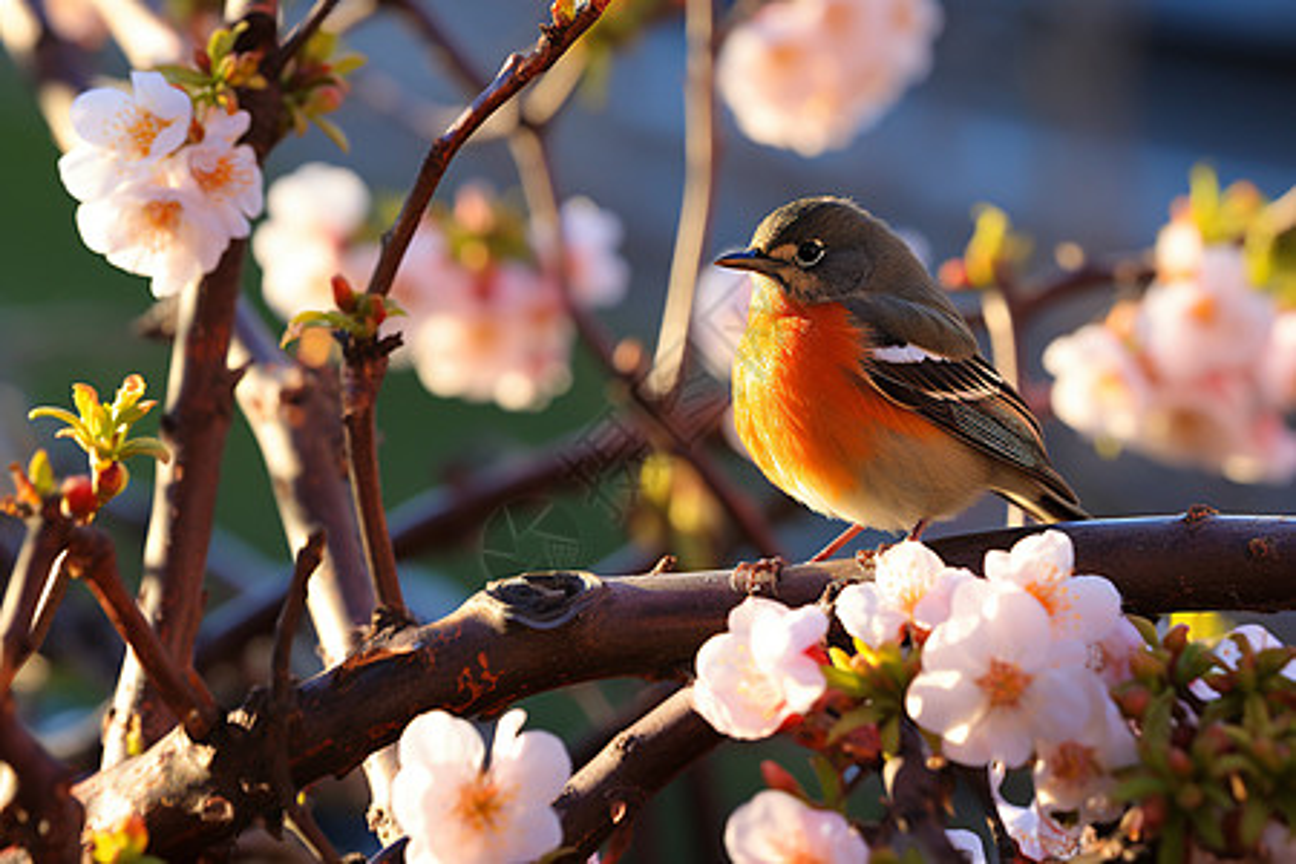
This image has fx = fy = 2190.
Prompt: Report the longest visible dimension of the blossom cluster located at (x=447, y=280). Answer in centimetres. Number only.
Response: 11.8

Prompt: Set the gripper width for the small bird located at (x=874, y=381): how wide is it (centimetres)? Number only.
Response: 6.3

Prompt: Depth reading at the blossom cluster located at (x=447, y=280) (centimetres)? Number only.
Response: 70.0

